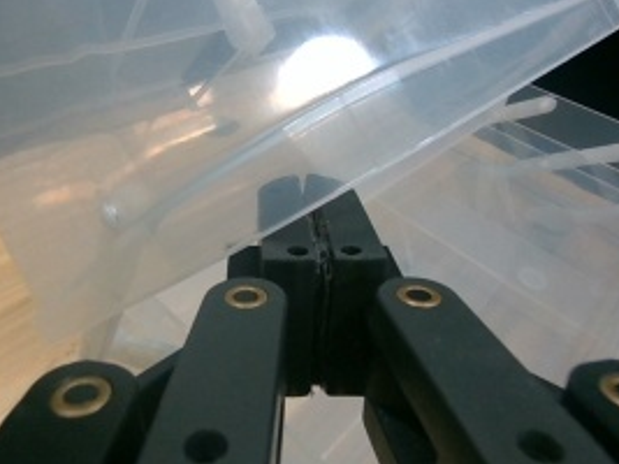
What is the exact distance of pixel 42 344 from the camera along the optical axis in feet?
1.042

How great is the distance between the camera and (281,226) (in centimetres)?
9.6

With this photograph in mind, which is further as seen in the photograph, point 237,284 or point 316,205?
point 316,205

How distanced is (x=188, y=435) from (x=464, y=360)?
0.115ft

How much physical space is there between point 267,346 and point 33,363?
0.993 ft

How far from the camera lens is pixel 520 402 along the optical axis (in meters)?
0.059

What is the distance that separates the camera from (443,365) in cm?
6.4

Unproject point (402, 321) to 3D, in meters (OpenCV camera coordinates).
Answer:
(0.013, 0.013, 0.073)

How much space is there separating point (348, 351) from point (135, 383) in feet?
0.137

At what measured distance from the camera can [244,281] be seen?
3.20 inches

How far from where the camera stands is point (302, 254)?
90 mm

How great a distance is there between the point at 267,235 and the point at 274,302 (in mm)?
22

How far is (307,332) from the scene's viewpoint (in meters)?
0.088

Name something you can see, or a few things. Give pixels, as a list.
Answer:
- clear inner tray (559, 216)

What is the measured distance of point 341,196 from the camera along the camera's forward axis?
10.9 cm

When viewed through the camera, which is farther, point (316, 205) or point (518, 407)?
point (316, 205)

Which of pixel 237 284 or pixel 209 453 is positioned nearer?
pixel 209 453

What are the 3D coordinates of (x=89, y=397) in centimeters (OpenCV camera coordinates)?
(-2.7, 2.0, 5.9)
